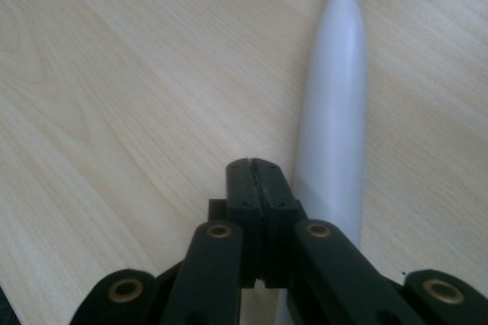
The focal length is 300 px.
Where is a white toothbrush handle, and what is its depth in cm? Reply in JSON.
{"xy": [328, 178], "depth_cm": 9.4}
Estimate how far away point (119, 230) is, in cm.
12.3
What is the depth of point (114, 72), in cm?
15.2
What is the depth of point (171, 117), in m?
0.140
